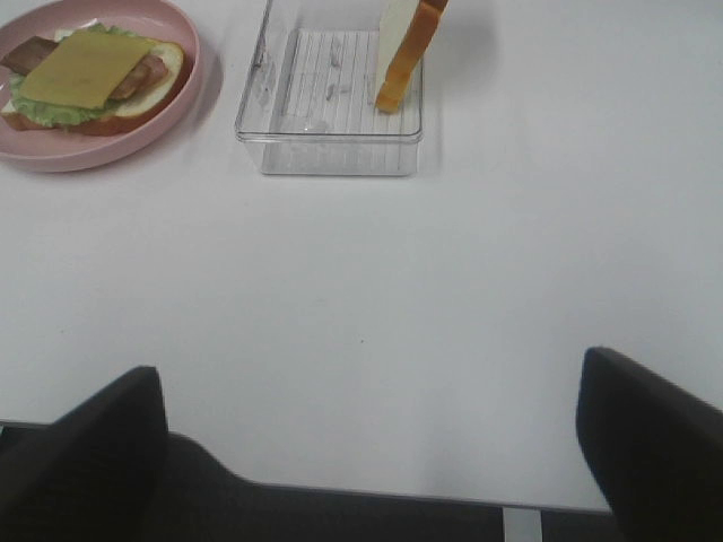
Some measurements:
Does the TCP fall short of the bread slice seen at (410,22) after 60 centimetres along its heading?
No.
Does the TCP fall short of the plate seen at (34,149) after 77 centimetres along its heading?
No.
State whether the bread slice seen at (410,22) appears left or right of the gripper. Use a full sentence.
Relative to the gripper, the bread slice seen at (410,22) is on the right.
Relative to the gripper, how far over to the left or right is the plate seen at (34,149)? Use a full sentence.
In the left-right direction, the plate seen at (34,149) is displaced from the claw by 250 millimetres to the left.
